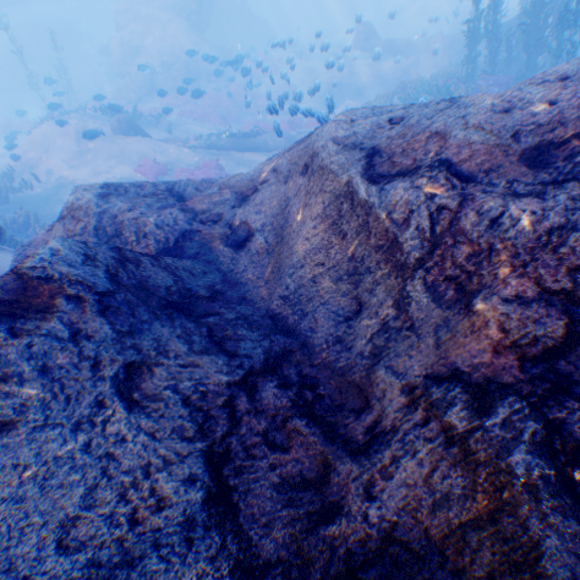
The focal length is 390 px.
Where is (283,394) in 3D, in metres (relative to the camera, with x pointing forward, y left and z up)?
(3.46, 0.07, -0.89)

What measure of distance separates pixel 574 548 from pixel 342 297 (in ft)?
8.19

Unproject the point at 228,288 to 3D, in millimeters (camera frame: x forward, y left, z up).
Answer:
(4508, 724, 37)

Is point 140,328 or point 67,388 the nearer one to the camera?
point 67,388

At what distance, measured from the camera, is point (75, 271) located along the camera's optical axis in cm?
350

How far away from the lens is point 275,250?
15.7 feet

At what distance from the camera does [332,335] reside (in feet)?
13.0

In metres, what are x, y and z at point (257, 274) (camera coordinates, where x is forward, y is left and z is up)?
(4.63, 0.40, 0.20)

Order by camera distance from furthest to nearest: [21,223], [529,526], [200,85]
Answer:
[200,85] → [21,223] → [529,526]

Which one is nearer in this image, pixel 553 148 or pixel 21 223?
pixel 553 148

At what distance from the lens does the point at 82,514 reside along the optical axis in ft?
8.50

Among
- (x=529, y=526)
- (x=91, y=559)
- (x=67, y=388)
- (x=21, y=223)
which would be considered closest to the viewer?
(x=529, y=526)

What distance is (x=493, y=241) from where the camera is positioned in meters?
3.20

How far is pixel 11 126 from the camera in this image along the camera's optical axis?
28935 millimetres

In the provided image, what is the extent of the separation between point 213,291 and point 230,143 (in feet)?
52.5

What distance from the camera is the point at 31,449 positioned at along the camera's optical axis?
277cm

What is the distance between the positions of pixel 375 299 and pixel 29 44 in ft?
179

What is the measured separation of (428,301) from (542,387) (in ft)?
3.42

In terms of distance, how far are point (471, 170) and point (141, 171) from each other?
15455mm

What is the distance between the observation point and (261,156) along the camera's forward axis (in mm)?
18125

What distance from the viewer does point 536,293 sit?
2880 millimetres

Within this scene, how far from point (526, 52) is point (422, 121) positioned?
44.4 feet

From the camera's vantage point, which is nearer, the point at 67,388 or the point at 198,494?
the point at 198,494
